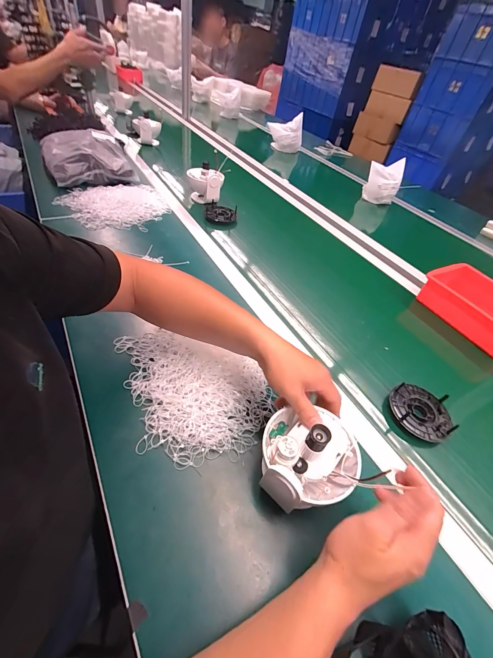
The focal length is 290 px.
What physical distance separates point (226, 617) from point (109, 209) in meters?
0.869

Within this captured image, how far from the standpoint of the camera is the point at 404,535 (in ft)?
0.799

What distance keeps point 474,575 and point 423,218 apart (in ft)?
4.067

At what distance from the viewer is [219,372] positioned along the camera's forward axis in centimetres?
45.2

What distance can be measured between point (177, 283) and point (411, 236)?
125.4 cm

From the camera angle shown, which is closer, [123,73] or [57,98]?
[57,98]

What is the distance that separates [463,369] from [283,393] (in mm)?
566

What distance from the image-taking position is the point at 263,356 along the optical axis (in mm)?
364

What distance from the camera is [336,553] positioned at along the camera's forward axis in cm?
25.4

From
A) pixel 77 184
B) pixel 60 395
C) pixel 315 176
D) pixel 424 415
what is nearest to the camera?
pixel 60 395

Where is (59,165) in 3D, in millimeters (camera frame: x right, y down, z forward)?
(-536, -468, 822)

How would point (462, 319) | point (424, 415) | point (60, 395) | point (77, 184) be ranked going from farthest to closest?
point (77, 184)
point (462, 319)
point (424, 415)
point (60, 395)

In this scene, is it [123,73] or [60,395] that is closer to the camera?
[60,395]

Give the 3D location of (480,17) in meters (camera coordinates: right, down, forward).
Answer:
(1.432, -1.902, 1.749)

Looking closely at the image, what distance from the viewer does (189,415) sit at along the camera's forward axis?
1.349 feet

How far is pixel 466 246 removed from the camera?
114.4 cm

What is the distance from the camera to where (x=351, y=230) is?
38.55 inches

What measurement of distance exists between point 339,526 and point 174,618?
0.188 m

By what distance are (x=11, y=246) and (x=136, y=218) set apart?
23.23 inches

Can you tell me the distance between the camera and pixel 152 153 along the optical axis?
126.2cm

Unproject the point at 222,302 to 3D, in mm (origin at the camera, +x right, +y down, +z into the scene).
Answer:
(-33, -37, 396)

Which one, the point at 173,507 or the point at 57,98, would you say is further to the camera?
the point at 57,98

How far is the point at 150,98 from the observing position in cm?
193.2
